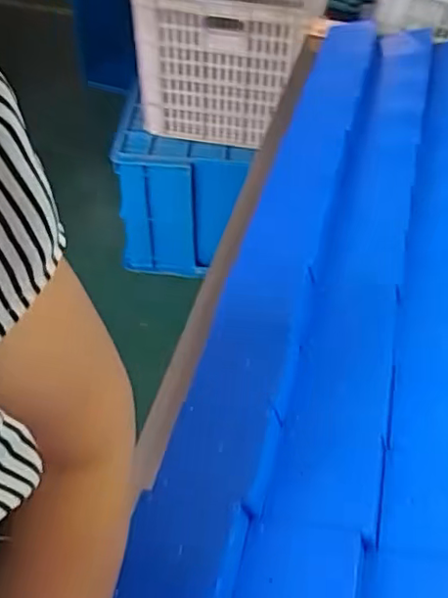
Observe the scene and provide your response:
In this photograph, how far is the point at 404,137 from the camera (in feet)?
2.649

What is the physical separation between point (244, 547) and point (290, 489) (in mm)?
61

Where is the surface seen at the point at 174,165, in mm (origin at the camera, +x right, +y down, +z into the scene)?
(-115, -311, 1372)

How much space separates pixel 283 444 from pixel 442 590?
16.8cm

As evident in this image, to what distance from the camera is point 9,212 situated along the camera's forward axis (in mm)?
218

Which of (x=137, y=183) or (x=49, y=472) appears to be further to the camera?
(x=137, y=183)

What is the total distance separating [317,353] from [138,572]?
0.844 feet

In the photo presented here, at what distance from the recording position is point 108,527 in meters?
0.341

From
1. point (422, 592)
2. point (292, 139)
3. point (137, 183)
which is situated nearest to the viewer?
point (422, 592)

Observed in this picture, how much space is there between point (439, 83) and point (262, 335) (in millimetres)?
567

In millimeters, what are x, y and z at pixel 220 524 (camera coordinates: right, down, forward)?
(-2, 185, 511)

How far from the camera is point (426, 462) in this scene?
54.6 cm

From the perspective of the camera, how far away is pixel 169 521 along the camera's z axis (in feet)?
1.692

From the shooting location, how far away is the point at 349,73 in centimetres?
92.0

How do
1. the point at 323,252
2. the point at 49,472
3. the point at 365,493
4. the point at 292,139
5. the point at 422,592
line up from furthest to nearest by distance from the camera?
the point at 292,139, the point at 323,252, the point at 365,493, the point at 422,592, the point at 49,472

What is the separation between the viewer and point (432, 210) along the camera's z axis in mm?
724

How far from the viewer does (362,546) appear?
497 mm

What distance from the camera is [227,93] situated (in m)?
1.324

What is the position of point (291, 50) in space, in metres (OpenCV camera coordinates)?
(0.140, -0.512, 1.177)

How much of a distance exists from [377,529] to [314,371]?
15.6 centimetres

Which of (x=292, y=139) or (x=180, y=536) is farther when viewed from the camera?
(x=292, y=139)

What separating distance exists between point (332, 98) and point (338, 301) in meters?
0.393
